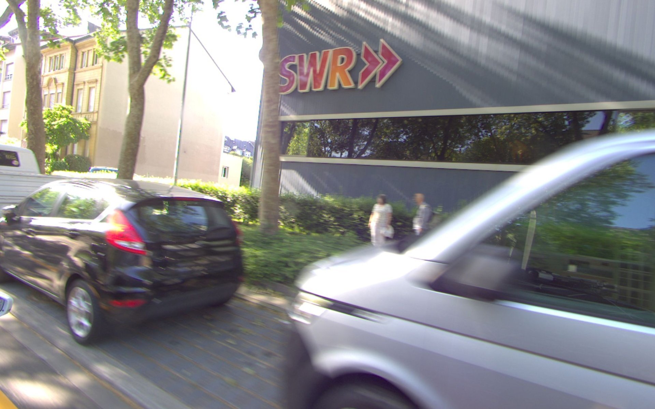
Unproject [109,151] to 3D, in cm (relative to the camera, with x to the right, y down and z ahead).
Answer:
(-1773, -482, 2719)

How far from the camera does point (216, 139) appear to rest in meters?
36.1

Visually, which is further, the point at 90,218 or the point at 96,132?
the point at 96,132

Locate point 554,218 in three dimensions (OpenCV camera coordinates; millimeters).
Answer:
(868, 19, 1295)

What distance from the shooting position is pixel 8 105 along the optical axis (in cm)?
3320

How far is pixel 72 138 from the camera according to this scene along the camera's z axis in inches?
1017

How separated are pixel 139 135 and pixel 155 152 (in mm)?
23614

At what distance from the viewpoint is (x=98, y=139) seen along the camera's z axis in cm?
2644

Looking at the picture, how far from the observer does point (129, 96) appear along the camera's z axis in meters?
9.18

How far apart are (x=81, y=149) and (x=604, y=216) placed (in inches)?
1343

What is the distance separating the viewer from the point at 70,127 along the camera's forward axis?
25.8 m

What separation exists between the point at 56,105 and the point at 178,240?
3078cm

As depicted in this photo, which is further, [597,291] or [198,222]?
[198,222]

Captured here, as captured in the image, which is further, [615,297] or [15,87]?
[15,87]

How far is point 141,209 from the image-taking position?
314 centimetres

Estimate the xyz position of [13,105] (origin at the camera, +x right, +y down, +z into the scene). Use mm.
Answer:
(-31351, -10379, 33474)

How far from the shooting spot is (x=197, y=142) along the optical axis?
34114mm

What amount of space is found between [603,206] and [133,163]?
10.5 m

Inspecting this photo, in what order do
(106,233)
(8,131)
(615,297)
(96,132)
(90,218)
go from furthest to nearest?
(8,131) > (96,132) > (90,218) > (106,233) > (615,297)

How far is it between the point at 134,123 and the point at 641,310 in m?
10.7

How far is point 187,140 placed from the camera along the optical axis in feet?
109

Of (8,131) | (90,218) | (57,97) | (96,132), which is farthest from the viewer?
(8,131)

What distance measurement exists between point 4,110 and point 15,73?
12.8ft
